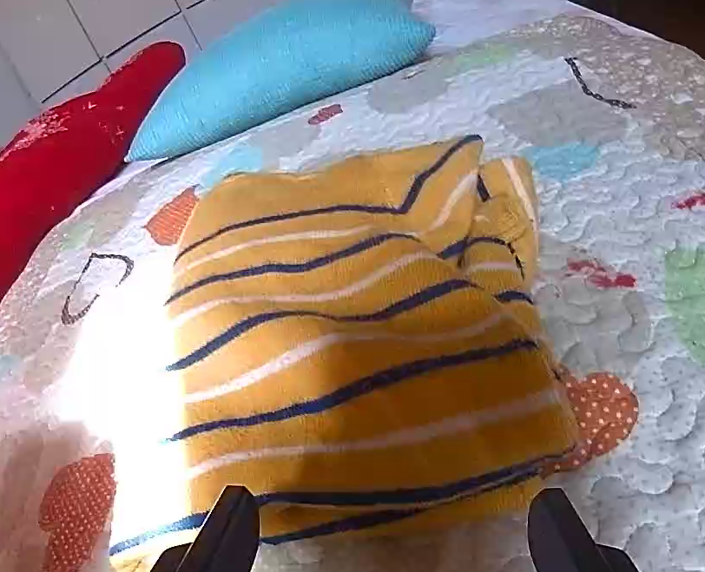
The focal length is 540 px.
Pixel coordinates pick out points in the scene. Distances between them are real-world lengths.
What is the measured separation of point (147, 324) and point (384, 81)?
0.399 meters

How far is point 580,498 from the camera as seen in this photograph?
0.173 meters

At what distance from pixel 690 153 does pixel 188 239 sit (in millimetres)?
331

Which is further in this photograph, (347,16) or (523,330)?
(347,16)

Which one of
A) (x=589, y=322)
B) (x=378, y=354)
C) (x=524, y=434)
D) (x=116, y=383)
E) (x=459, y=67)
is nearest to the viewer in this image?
(x=524, y=434)

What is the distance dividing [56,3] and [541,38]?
228.3 cm

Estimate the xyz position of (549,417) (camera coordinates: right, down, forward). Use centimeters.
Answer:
(6.0, 3.9, 15.0)

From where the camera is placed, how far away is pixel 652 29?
6.603ft

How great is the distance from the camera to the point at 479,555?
0.568 ft

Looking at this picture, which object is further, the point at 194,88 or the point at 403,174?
the point at 194,88

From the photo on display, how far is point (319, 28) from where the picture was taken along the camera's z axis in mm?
626

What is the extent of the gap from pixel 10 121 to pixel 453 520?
2.576 m

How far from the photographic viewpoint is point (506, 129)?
0.417 m

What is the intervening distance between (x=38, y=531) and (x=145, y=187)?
495mm

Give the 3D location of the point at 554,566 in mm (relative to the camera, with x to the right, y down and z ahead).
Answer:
(39, 54, 89)

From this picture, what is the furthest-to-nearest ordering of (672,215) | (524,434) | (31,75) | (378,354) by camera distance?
(31,75), (672,215), (378,354), (524,434)

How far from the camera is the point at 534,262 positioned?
0.907 feet

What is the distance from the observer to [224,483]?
184 millimetres

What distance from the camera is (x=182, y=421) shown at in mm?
222

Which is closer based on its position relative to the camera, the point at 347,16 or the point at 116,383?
the point at 116,383

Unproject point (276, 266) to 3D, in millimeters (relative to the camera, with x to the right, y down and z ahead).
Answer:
(-37, -10, 259)

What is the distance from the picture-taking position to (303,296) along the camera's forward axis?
0.790ft

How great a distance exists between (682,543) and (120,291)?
1.676 feet
